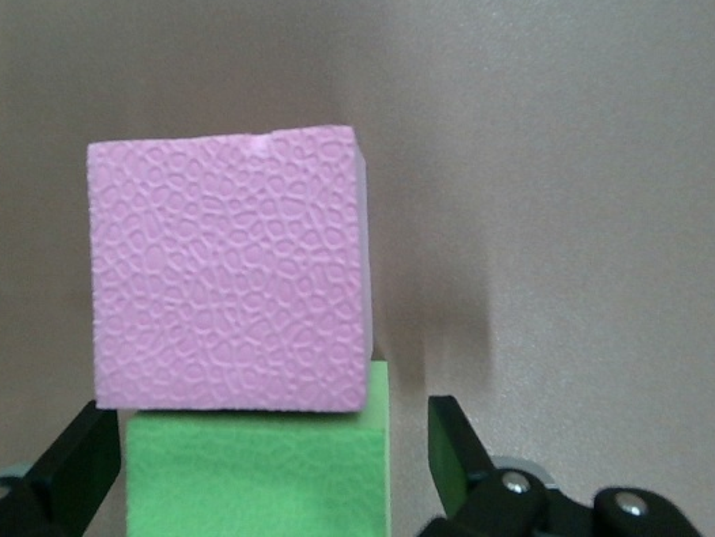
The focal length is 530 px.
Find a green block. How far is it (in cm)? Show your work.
Pixel: (214, 475)
Opposite edges: (126, 451), (387, 449)
Apparent size = √((387 - 126)² + (451 - 449)²) = 261 px
Actual size ≈ 5.9 cm
Depth = focal length × actual size / apparent size = 530 × 5.9 / 261 = 12.0 cm
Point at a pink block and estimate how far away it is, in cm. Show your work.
Pixel: (231, 252)
Opposite edges: (226, 137), (235, 408)
Apparent size = √((235 - 226)² + (408 - 137)²) = 271 px
Actual size ≈ 5.8 cm
Depth = focal length × actual size / apparent size = 530 × 5.8 / 271 = 11.3 cm
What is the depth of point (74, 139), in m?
0.185
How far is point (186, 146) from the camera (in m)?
0.114
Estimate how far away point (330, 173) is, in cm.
10.9
